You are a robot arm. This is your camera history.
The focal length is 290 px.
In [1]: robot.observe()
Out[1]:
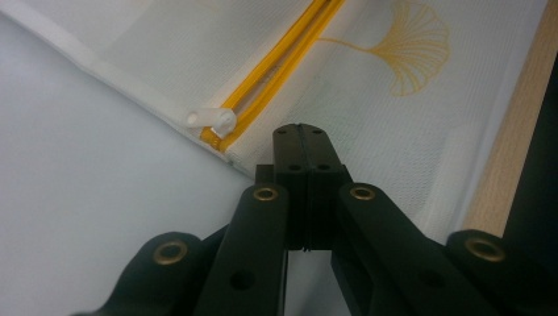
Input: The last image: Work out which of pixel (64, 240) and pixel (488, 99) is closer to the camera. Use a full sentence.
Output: Of pixel (64, 240) and pixel (488, 99), the one in front from the camera's view is pixel (64, 240).
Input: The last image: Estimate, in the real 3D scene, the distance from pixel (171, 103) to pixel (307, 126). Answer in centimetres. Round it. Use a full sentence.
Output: As the crow flies, pixel (171, 103) to pixel (307, 126) is 6 cm.
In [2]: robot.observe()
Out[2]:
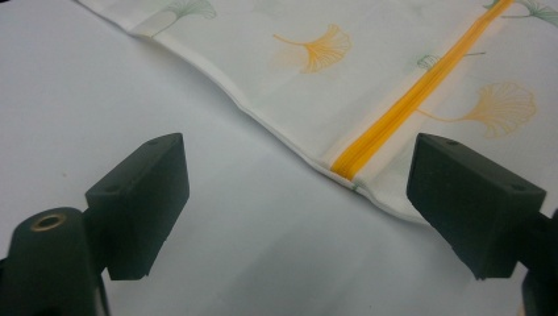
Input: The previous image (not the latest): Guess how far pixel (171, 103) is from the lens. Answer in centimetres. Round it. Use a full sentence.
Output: The picture puts pixel (171, 103) at a depth of 12 cm.
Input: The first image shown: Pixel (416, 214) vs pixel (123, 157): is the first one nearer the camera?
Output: Yes.
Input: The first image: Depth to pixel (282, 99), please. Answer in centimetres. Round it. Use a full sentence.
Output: In camera coordinates, pixel (282, 99) has a depth of 11 cm.
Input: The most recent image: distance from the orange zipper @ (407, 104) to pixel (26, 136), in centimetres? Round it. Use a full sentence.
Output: The direct distance between the orange zipper @ (407, 104) and pixel (26, 136) works out to 24 cm.
